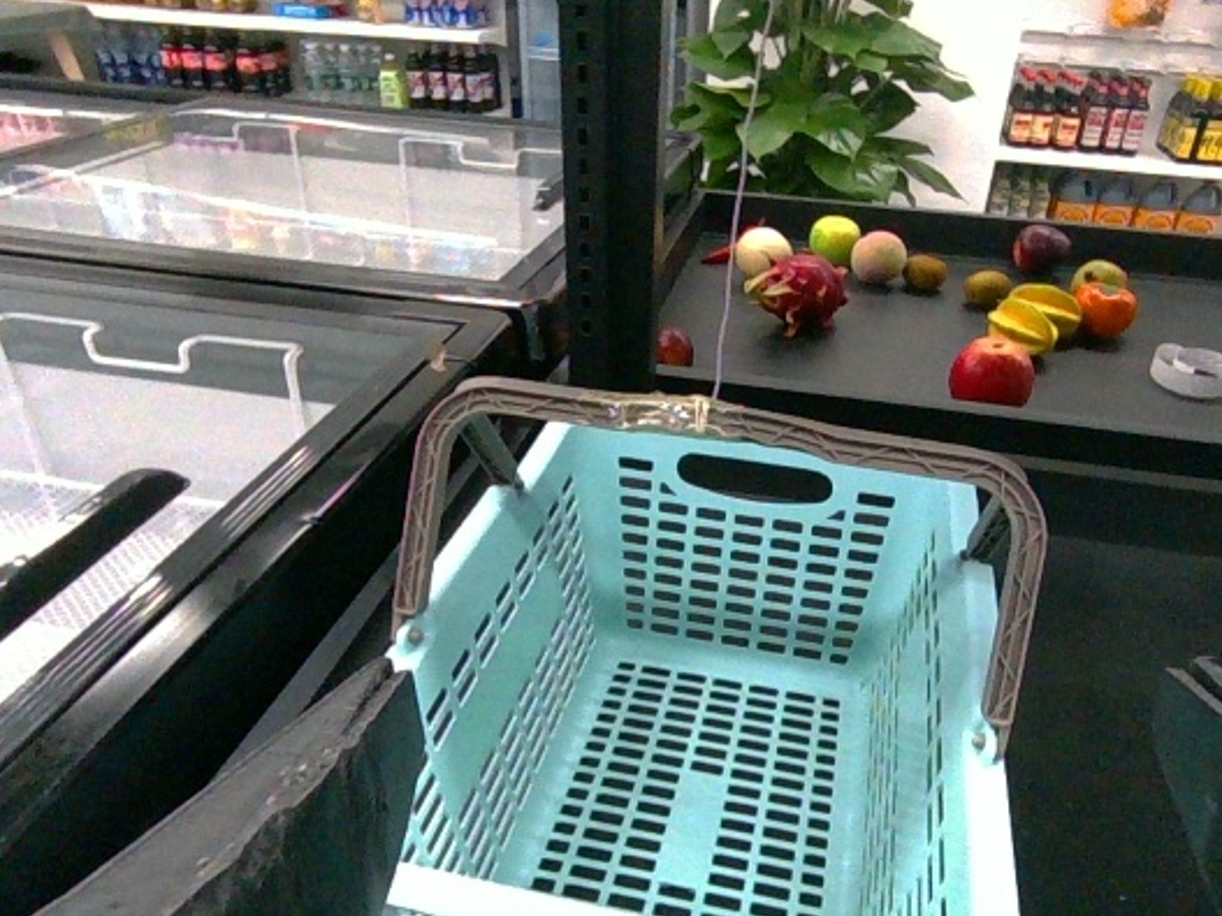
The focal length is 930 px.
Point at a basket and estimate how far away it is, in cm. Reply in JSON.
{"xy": [710, 650], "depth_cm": 72.5}
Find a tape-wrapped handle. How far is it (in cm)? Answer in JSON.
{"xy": [478, 400], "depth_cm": 43.0}
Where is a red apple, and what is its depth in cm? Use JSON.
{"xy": [995, 369], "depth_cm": 108.0}
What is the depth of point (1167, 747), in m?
0.100
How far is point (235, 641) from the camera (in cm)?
52.8
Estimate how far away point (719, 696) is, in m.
0.691
